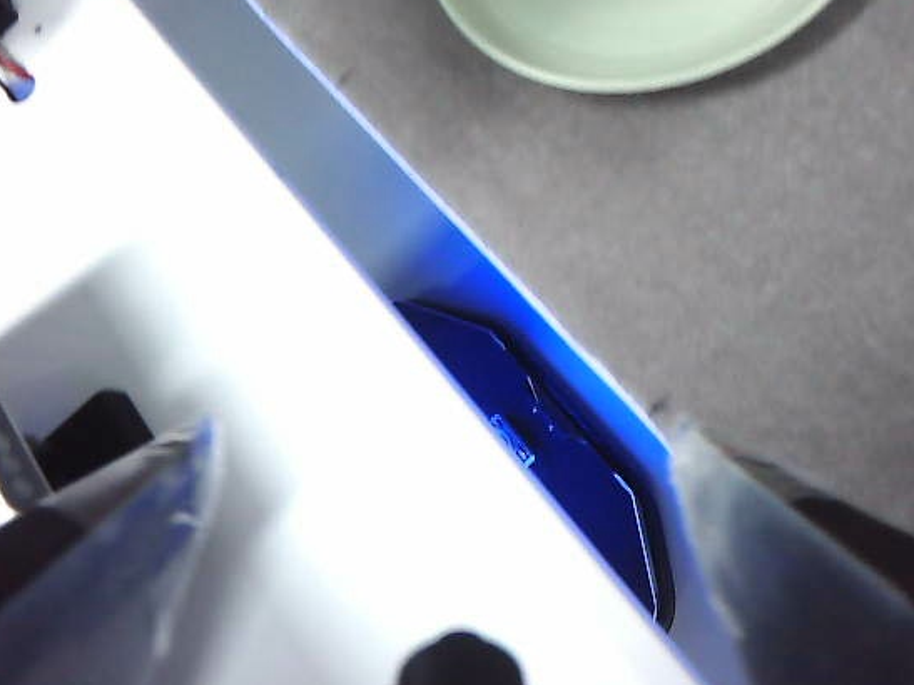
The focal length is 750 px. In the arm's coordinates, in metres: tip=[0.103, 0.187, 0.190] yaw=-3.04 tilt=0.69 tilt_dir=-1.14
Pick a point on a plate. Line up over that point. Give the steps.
Plate: pixel (570, 10)
Spot straight below the gripper: (616, 495)
Error right in the picture ≈ 0.011 m (measured in the arm's xy plane; from this camera angle, the point appears left of the landing spot)
Error up in the picture ≈ 0.209 m
Picture right, in the arm's axes = (cos(yaw), sin(yaw)) = (cos(-3.04), sin(-3.04)) = (-0.995, -0.101)
Picture up, in the arm's axes = (-sin(yaw), cos(yaw)) = (0.101, -0.995)
Move = error right · picture right + error up · picture up = 0.011 · (-0.995, -0.101) + 0.209 · (0.101, -0.995) = (0.010, -0.209) m
New position = tip + move = (0.103, 0.187) + (0.010, -0.209) = (0.113, -0.022) m
Length of the move = √(0.010² + (-0.209)²) = 0.209 m
Lined up before moving (within 0.02 m)? 0.209 ≥ 0.02, so no
